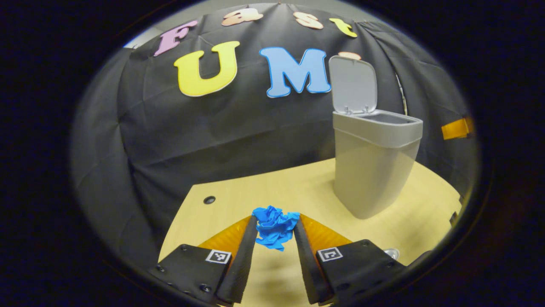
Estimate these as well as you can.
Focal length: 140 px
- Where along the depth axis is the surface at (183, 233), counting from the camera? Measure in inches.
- 15.9in.
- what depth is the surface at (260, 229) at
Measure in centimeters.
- 12.0cm.
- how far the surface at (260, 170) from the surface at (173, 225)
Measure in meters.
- 0.632m.
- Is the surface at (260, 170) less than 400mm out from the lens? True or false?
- False.
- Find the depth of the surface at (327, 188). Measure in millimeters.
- 574mm.
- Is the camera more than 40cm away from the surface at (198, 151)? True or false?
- True.
